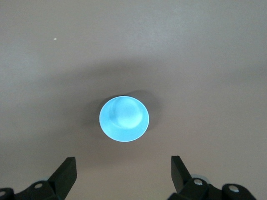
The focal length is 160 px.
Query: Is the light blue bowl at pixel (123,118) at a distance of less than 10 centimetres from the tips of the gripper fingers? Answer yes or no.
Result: No.
